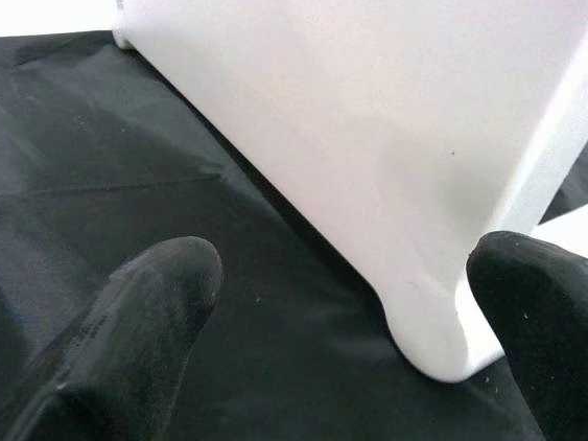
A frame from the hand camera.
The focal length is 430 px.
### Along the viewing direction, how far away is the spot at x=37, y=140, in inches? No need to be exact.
12 in

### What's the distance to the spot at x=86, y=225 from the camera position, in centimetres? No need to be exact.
24 cm

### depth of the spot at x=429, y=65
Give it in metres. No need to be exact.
0.14 m

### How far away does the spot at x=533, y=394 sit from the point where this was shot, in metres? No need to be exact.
0.07 m

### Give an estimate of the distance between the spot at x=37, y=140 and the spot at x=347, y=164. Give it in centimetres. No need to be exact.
23 cm

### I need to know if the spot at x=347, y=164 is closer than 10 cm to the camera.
No

